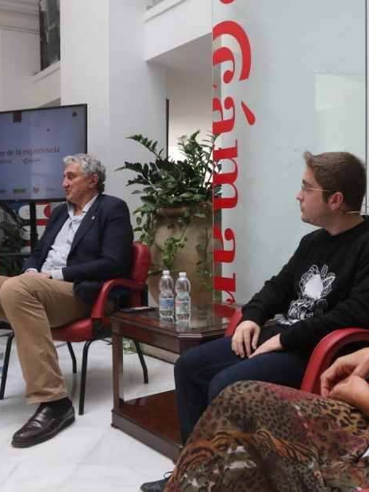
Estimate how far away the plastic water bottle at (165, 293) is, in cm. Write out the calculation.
Edge pixels: (166, 270), (166, 322)
Physical size ≈ 23.6 cm
Size in the image = 322 - 270 = 52 px
Focal length ≈ 570 px
Depth = focal length * physical size / size in the image = 570 * 23.6 / 52 = 258.7 cm
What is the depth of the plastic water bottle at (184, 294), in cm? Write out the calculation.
Edge pixels: (183, 271), (182, 322)
Physical size ≈ 22.5 cm
Size in the image = sqrt((183 - 182)^2 + (322 - 271)^2) = 51 px
Depth = focal length * physical size / size in the image = 570 * 22.5 / 51 = 251.5 cm
